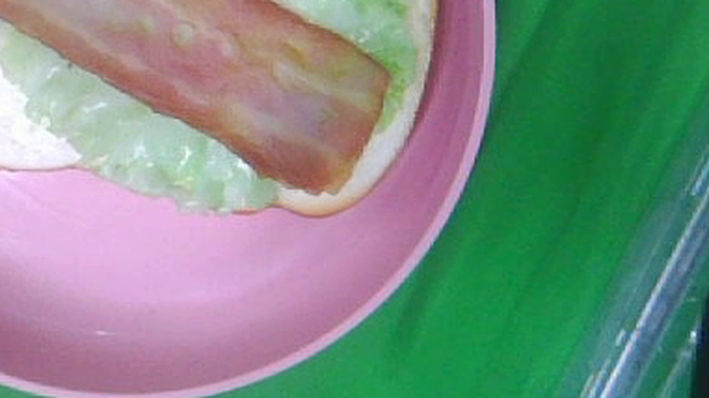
* **the plate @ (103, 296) fingertip range:** 180 millimetres.
